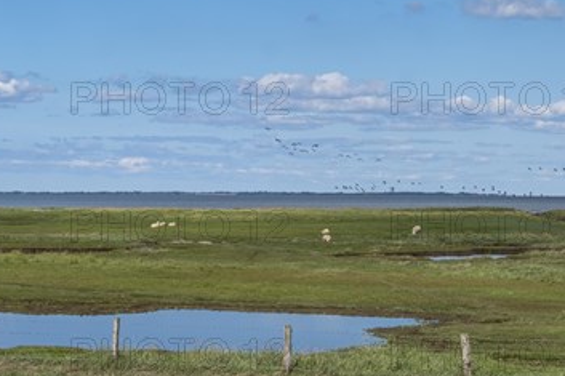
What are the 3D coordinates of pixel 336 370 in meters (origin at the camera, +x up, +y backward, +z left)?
(-5.36, -34.29, -1.59)

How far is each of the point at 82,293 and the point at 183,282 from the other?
747 centimetres

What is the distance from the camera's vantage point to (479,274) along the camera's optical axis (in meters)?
76.6

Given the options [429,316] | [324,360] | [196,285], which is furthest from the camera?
[196,285]

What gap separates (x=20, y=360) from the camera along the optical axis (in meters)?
34.2

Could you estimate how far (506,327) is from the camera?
169 feet

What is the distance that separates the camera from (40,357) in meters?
37.3

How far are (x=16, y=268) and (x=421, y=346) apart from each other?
41.8 meters

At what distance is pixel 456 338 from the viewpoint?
4707 centimetres

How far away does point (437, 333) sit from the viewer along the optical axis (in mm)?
49465

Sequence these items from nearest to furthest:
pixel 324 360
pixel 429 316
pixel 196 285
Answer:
pixel 324 360
pixel 429 316
pixel 196 285

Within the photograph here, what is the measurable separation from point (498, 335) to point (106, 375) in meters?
22.3

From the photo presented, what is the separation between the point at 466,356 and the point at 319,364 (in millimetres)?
6315

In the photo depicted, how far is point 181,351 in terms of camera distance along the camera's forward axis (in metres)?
42.3

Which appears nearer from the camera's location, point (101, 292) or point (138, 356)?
point (138, 356)

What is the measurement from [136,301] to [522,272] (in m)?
27.7

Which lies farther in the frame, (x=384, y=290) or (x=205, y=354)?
(x=384, y=290)

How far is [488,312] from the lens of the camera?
192 ft

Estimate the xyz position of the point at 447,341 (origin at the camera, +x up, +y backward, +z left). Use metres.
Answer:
(-6.06, -46.17, -6.49)

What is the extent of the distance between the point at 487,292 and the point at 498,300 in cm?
350

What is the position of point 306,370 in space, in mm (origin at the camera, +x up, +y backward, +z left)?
(-5355, -34186, -696)

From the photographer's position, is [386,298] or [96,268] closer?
[386,298]

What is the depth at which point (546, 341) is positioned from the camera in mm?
44703
